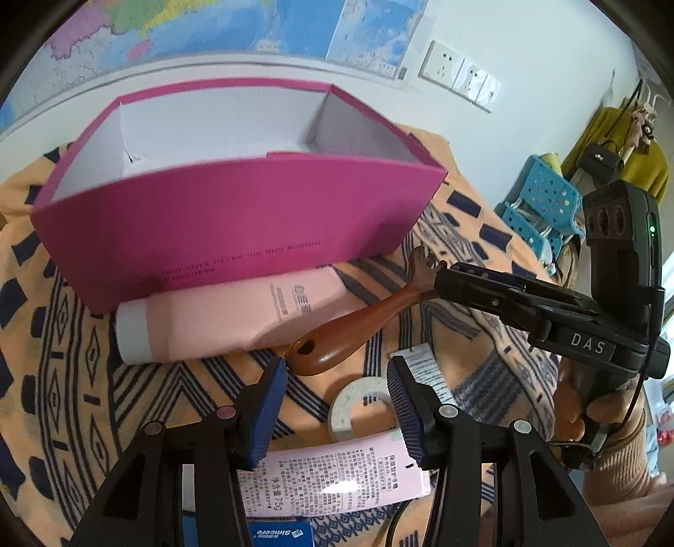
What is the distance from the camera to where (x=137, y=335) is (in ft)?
0.385

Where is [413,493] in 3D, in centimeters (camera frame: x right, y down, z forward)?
(4.4, 11.5, 11.4)

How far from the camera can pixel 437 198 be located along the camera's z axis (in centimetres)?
37.3

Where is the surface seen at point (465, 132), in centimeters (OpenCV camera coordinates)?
(29.5, -38.0, 46.2)

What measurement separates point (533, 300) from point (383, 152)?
20.5 cm

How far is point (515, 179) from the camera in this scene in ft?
2.211

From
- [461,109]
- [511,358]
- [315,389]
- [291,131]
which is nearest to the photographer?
[315,389]

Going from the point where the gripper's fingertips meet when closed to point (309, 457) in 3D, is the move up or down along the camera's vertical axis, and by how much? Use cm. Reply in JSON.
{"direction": "down", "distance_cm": 4.4}

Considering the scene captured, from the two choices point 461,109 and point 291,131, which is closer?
point 291,131

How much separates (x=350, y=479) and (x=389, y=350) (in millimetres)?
103

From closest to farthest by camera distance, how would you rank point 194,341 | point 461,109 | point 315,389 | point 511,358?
point 194,341
point 315,389
point 511,358
point 461,109

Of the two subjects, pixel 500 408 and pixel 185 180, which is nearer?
pixel 185 180

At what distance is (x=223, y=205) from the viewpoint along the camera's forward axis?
124 millimetres

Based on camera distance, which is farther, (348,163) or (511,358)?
(511,358)

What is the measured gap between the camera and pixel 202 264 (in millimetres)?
153

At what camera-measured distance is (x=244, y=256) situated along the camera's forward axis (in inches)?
6.60

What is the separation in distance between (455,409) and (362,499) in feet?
0.265

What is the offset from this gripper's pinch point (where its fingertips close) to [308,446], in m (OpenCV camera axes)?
(-0.017, 0.055, 0.005)

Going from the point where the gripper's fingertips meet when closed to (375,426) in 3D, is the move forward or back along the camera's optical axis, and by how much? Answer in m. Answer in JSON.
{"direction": "forward", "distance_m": 0.023}

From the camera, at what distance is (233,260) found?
0.165m

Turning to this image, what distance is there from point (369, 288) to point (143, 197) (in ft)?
0.598

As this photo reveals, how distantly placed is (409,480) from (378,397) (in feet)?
0.203

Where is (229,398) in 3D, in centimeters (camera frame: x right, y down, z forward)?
(-6.7, 6.3, 14.1)

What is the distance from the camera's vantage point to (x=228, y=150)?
28.6 centimetres

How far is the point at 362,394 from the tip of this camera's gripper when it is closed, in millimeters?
41

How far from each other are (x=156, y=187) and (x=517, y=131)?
82.4 cm

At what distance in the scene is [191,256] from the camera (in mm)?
143
